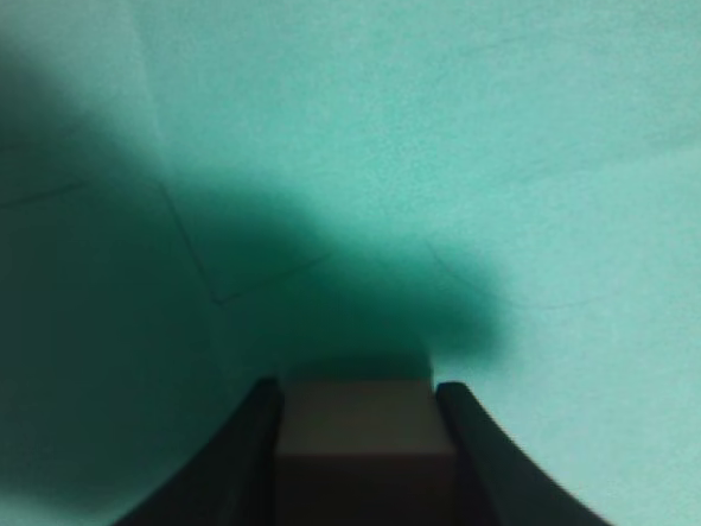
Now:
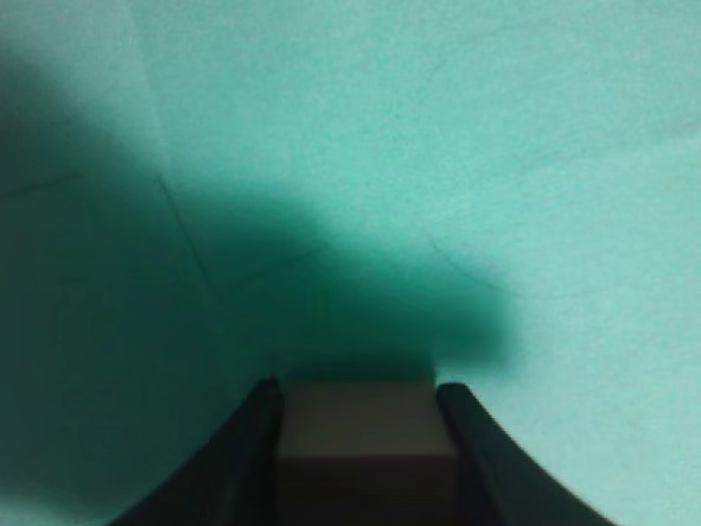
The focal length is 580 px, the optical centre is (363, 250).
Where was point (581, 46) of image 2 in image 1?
[581, 59]
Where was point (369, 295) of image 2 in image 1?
[370, 304]
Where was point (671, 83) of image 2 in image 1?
[670, 96]
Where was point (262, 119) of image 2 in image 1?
[265, 129]
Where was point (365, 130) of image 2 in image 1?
[367, 140]
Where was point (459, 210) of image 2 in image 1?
[460, 220]
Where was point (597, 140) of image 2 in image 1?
[596, 152]
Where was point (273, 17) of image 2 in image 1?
[276, 28]
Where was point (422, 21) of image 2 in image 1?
[424, 33]
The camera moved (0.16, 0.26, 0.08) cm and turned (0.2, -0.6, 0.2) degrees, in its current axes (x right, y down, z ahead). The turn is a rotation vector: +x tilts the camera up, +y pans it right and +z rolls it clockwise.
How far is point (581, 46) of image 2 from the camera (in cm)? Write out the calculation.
Same point in image 1: (581, 59)
Lens distortion: small
Without the rotation = (581, 59) rotated by (-0.2, 0.6, -0.2) degrees = (587, 60)
Disparity in y = 60 - 46 = 14 px
Pixels from centre = 60 - 250 = -190 px
Depth = (focal length * move down - pixels from centre * move ahead) / disparity = (580 * 0.26 - (-190) * 0.08) / 14 = (150.8 - (-15.2)) / 14 = 166 / 14 = 11.9 cm
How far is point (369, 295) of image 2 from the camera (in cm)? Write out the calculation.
Same point in image 1: (370, 304)
Lens distortion: small
Without the rotation = (370, 304) rotated by (-0.2, 0.6, -0.2) degrees = (376, 306)
Disparity in y = 306 - 295 = 11 px
Pixels from centre = 306 - 250 = 56 px
Depth = (focal length * move down - pixels from centre * move ahead) / disparity = (580 * 0.26 - 56 * 0.08) / 11 = (150.8 - 4.48) / 11 = 146.32 / 11 = 13.3 cm
